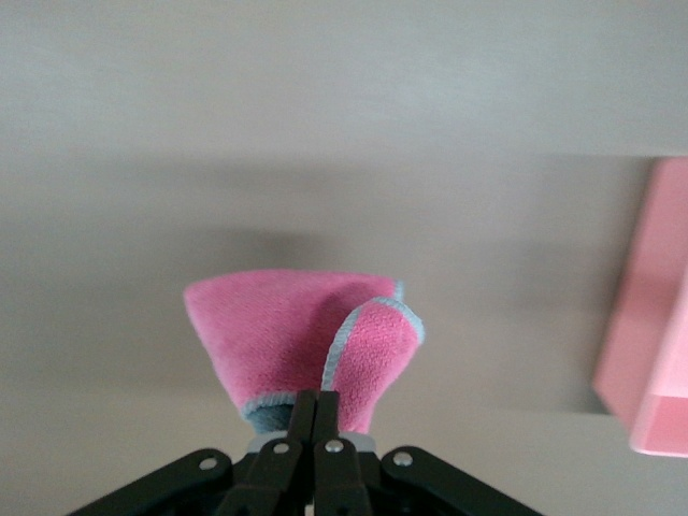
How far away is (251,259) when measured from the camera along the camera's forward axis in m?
0.51

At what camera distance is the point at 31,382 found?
571mm

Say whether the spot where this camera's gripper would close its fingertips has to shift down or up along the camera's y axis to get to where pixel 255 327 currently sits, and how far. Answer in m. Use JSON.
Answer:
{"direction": "up", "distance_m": 0.028}

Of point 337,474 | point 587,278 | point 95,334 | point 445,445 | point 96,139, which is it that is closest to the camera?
point 337,474

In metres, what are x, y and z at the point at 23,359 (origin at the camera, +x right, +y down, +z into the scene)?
(-0.439, 0.136, 0.559)

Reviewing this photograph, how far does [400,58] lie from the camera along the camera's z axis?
1.420 ft

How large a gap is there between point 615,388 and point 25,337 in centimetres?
75.1

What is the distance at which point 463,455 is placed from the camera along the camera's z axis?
58.4 centimetres

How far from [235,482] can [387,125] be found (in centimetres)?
40.7

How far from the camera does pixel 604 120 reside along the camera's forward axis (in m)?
0.44

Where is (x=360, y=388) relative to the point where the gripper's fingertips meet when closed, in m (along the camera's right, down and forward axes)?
(0.017, -0.007, 0.006)

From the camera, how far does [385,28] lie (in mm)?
425

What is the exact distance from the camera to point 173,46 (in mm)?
436

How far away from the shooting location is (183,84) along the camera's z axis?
0.45m

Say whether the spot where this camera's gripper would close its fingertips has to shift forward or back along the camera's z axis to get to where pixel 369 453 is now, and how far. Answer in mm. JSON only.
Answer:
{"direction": "back", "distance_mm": 41}

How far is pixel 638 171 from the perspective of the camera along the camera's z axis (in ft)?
1.50

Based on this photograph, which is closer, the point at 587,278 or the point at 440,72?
the point at 440,72

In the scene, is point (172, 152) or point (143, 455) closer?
point (172, 152)

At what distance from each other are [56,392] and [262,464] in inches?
24.30

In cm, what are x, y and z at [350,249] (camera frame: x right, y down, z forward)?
(0.5, -1.2, 49.8)

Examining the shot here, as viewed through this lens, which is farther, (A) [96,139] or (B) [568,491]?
(B) [568,491]

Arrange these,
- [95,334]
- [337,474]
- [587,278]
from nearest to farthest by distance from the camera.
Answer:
[337,474] → [587,278] → [95,334]

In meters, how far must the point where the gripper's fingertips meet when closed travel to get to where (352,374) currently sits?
0.02

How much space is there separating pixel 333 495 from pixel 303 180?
413 mm

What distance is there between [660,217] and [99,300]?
0.66 metres

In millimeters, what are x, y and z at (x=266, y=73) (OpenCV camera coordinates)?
(-86, -199, 442)

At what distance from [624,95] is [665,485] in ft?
1.78
